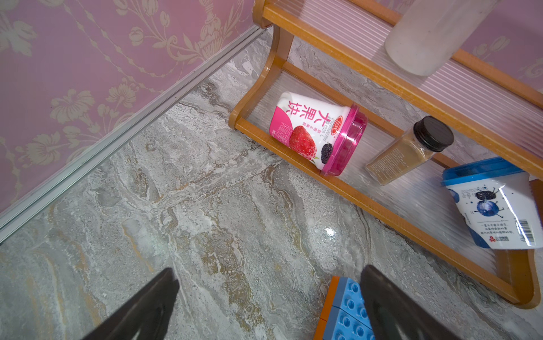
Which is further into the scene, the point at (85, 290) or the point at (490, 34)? The point at (490, 34)
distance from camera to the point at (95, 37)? Roughly 234 mm
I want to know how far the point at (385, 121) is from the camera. Roughly 370 mm
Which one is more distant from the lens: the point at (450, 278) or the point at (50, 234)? The point at (450, 278)
